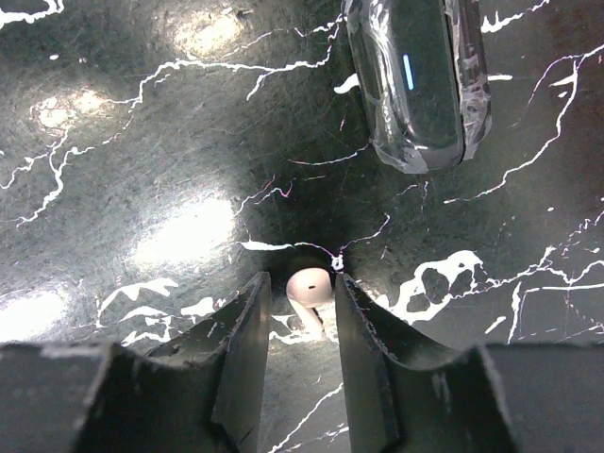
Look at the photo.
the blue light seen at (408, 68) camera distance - 4.3 inches.
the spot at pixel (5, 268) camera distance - 5.7 inches.
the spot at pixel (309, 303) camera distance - 5.9 inches.
